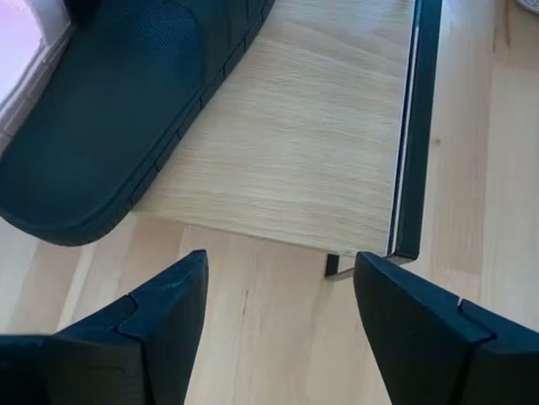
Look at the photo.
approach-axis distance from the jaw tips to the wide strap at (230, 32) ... 0.131m.
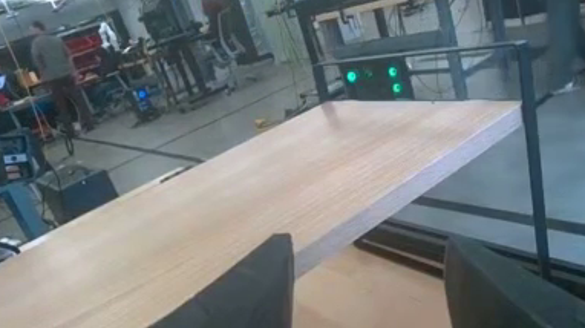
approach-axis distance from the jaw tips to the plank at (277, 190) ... 0.174m.
